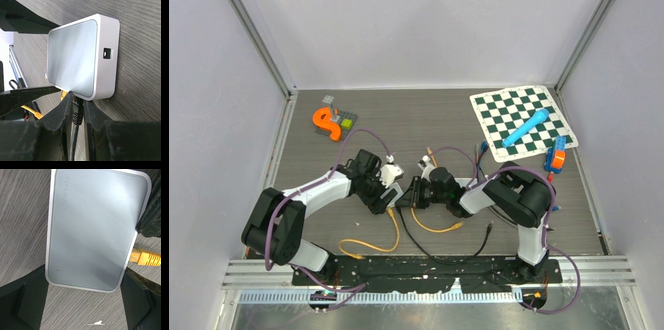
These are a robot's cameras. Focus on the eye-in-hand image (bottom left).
From the end effector fingertips to the yellow plug at <145, 258> it is 2.4 inches.
The camera depth at the switch at <91, 229> is 4.2 inches.
Measured left/right from the fingertips, the switch at <91, 229> sits 0.3 inches to the right.
